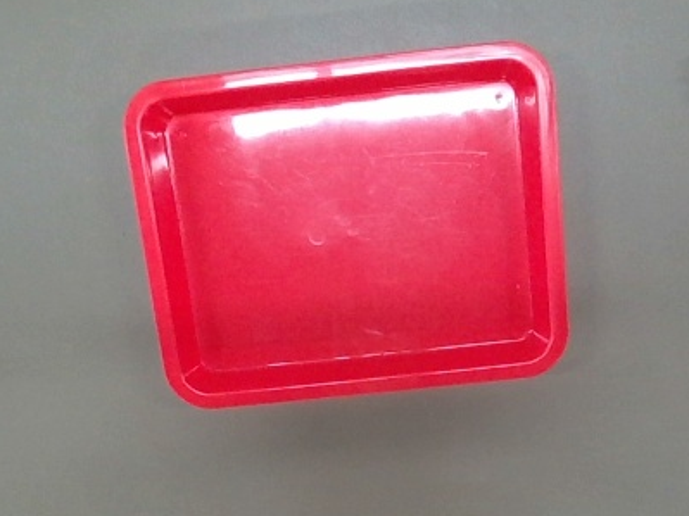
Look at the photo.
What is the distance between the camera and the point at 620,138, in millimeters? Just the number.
539
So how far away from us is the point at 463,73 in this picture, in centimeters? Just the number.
52.9
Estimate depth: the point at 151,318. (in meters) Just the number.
0.576
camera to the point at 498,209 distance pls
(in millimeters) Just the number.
549
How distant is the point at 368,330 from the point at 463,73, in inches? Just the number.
8.7
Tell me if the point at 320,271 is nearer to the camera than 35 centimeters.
no
